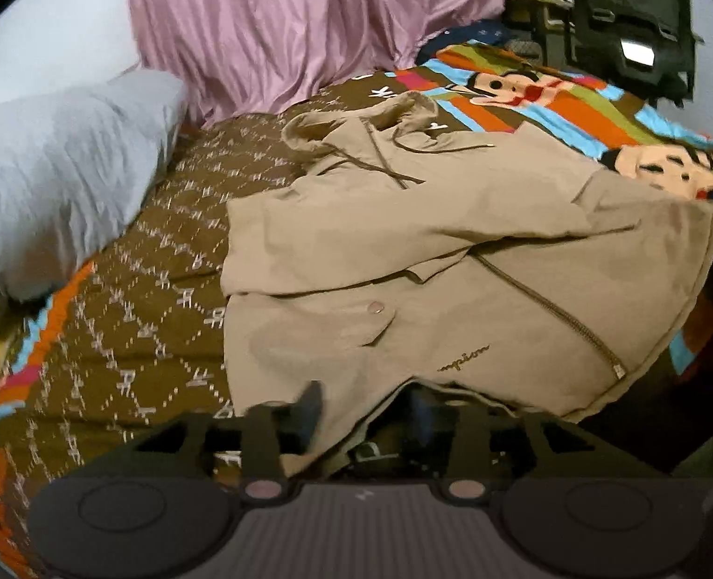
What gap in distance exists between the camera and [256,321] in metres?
0.308

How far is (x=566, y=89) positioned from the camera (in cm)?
62.2

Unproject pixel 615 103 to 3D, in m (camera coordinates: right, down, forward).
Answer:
(0.601, -0.451, 0.553)

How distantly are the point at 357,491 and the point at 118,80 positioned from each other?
124.6 centimetres

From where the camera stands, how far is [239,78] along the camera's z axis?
106.2cm

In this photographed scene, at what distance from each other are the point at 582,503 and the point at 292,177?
636 mm

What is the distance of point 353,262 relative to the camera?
348 millimetres

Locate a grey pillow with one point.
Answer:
(68, 168)

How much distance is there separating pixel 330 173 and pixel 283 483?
53.2 centimetres

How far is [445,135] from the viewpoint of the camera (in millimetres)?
598

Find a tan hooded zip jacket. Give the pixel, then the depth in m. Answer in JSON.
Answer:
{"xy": [432, 261], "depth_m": 0.330}

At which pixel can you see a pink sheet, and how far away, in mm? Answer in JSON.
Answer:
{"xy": [278, 47], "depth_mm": 937}

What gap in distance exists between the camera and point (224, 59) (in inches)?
39.75

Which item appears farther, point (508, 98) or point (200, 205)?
point (508, 98)

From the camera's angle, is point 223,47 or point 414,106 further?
point 223,47

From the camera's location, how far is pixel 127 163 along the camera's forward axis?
2.143 ft

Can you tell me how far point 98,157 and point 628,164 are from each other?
1.052 metres

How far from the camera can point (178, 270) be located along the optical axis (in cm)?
46.4

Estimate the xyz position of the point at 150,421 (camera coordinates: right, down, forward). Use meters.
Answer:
(-0.196, 0.121, 0.267)

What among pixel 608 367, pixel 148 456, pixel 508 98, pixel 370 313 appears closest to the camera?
pixel 148 456
